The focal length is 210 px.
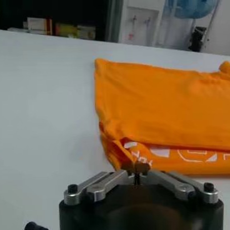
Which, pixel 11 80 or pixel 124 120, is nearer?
pixel 124 120

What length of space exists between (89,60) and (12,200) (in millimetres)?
352

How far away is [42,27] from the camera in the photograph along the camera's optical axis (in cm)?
160.3

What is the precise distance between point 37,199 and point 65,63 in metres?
0.313

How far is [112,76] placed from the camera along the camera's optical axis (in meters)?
0.409

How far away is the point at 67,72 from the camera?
1.353ft

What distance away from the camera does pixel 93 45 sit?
558 mm

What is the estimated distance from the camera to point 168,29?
183.8 cm

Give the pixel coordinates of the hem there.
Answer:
[172, 167]

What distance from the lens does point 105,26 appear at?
5.604 feet

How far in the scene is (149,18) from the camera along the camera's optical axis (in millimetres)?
1439

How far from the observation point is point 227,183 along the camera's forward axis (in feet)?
0.768

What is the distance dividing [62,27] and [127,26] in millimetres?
535

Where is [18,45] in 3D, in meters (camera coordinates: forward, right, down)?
(0.488, -0.224, -0.160)

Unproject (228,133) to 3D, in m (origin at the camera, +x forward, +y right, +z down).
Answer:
(0.310, 0.175, 0.029)

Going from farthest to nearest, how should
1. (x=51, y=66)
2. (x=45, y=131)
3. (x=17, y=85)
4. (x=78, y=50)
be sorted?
(x=78, y=50), (x=51, y=66), (x=17, y=85), (x=45, y=131)

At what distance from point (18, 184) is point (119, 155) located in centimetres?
11.1

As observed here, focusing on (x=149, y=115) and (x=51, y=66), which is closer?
(x=149, y=115)
